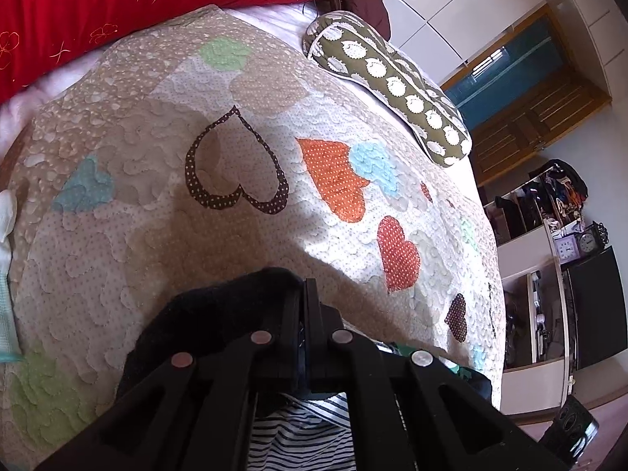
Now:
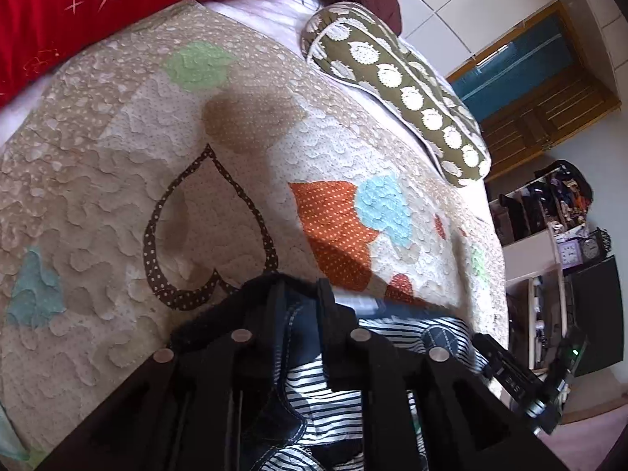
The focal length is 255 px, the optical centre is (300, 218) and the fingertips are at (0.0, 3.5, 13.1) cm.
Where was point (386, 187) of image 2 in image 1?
[375, 151]
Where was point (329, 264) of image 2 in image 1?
[329, 197]
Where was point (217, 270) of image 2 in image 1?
[242, 186]
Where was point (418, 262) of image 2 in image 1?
[407, 212]
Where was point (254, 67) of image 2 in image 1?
[267, 58]
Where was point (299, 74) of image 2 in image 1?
[302, 65]
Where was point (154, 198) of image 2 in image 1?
[194, 134]
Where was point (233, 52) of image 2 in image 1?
[250, 46]
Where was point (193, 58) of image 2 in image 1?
[220, 48]
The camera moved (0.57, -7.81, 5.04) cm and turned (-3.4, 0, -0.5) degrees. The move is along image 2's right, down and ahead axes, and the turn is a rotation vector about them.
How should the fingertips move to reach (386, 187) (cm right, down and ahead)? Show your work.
Same point in image 1: (375, 151)
Lens distortion: small
Without the rotation = (375, 151) rotated by (3.4, 0, 0.5) degrees = (377, 135)
Parallax in y = 135 - 187 = -52 px
Pixels from centre = 135 - 218 = -83 px
Depth = (focal length * move down - pixels from centre * move ahead) / parallax = (255 * (-7.81) - (-83) * 5.04) / (-52) = (-1991.55 - (-418.32)) / (-52) = -1573.23 / (-52) = 30.3 cm
Right of the camera ~ 10.6 cm
Down from the camera ~ -3.9 cm
Offset = (right, down, depth) - fingertips = (10.6, -3.9, 30.3) - (0.0, 3.5, 13.1) = (10.6, -7.4, 17.2) cm
Is that point where the fingertips would close? no
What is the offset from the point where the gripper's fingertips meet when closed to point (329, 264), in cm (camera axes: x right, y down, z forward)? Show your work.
Same point in image 1: (329, 197)
Lens distortion: small
Without the rotation = (329, 197) rotated by (3.4, 0, 0.5) degrees = (329, 182)
Parallax in y = 182 - 264 = -82 px
Pixels from centre = 182 - 218 = -36 px
Depth = (focal length * move down - pixels from centre * move ahead) / parallax = (255 * (-7.81) - (-36) * 5.04) / (-82) = (-1991.55 - (-181.44)) / (-82) = -1810.11 / (-82) = 22.1 cm
Right of the camera = (x - centre x) * depth / focal length = (329 - 300) * 22.1 / 255 = 2.5 cm
Down from the camera = (y - centre y) * depth / focal length = (264 - 218) * 22.1 / 255 = 4.0 cm
Offset = (right, down, depth) - fingertips = (2.5, 4.0, 22.1) - (0.0, 3.5, 13.1) = (2.5, 0.5, 9.0) cm
Is that point where the fingertips would close? no
